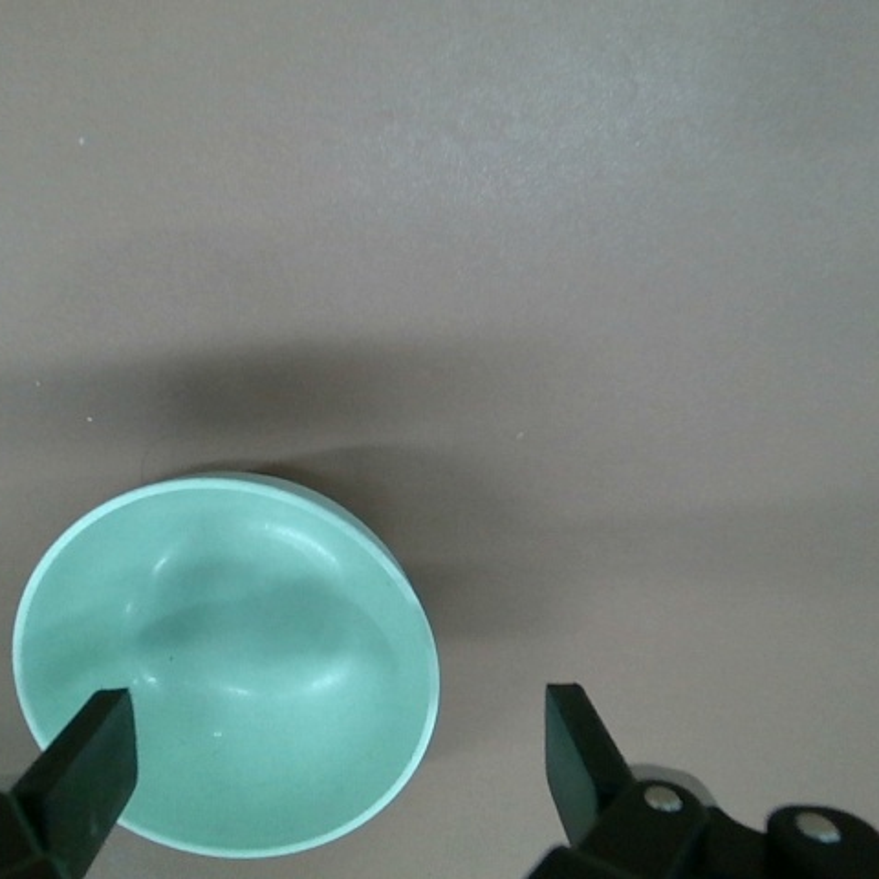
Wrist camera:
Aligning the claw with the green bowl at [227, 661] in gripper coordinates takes 1.9 in to the left and 1.4 in down.
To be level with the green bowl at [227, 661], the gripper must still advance 4.0 in.
